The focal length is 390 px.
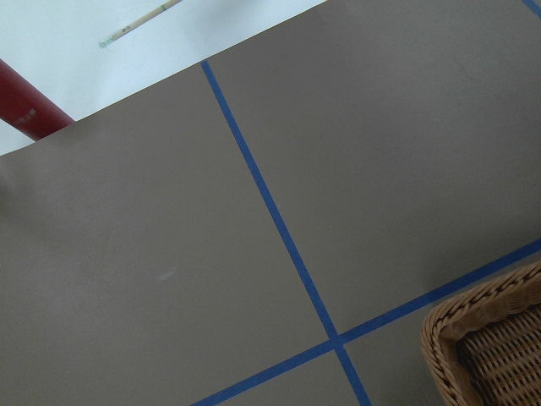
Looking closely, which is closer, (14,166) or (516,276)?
(516,276)

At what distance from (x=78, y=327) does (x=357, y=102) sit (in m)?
0.423

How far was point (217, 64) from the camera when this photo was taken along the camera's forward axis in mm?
538

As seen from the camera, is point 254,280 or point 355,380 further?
point 254,280

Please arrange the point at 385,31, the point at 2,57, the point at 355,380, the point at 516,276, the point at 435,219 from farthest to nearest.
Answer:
1. the point at 2,57
2. the point at 385,31
3. the point at 435,219
4. the point at 355,380
5. the point at 516,276

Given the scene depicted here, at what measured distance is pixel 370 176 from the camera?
450 mm

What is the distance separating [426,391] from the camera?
1.216ft

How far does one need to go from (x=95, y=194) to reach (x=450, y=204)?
16.76 inches

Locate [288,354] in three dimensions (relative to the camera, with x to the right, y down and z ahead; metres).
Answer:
(0.019, 0.154, 0.402)

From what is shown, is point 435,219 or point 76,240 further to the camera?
point 76,240

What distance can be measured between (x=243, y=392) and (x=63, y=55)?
67.5cm

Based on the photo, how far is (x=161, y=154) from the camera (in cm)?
50.6

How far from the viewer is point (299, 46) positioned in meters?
0.524

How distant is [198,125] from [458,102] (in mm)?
319

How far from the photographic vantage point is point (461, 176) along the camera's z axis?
17.00 inches

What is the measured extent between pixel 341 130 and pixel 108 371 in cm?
38.0

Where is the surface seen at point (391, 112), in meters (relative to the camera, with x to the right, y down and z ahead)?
(0.145, -0.110, 0.470)

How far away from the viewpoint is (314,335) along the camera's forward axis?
40.4 centimetres

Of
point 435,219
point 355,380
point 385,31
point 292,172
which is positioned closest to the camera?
point 355,380

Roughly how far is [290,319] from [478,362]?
0.179m

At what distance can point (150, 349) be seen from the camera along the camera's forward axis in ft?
1.404

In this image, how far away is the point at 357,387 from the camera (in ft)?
1.252

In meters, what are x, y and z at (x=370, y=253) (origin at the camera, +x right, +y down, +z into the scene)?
(0.108, 0.052, 0.421)
